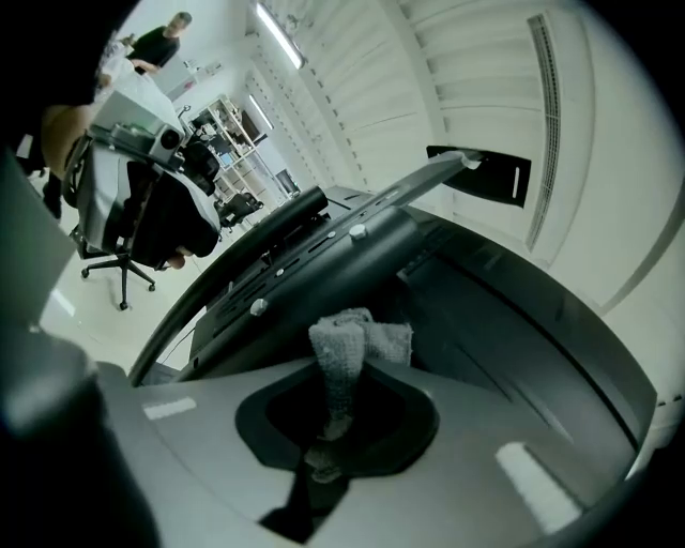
Q: So which is further, pixel 338,353 or pixel 301,203?
A: Pixel 301,203
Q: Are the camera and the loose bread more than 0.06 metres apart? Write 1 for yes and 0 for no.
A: I don't see the loose bread anywhere in the frame.
Q: What is the depth value of the grey cloth? Round it.
A: 0.08 metres
Q: Depth reading at pixel 270,150? Round it.
A: 4.03 metres
